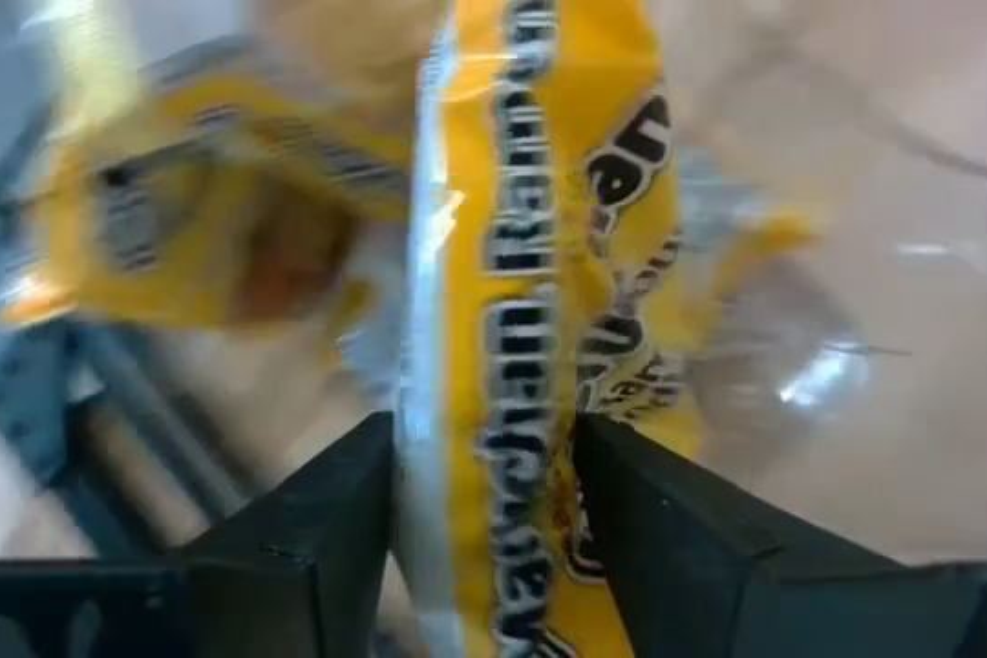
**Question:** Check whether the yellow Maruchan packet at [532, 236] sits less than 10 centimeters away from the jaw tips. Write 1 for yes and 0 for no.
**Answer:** 1

